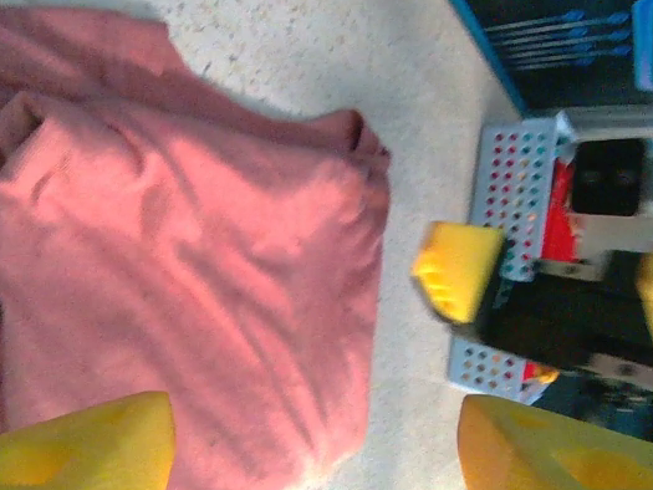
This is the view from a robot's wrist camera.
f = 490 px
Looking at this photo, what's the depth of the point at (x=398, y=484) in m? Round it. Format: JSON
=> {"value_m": 0.50}
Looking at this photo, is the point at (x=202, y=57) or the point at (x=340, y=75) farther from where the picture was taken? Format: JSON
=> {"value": "point at (x=340, y=75)"}
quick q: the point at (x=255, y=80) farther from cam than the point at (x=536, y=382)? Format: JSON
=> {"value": false}
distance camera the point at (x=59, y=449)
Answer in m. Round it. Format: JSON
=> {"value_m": 0.07}
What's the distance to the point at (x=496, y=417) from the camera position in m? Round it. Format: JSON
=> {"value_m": 0.08}
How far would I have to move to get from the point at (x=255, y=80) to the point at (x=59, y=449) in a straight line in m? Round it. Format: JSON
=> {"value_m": 0.22}
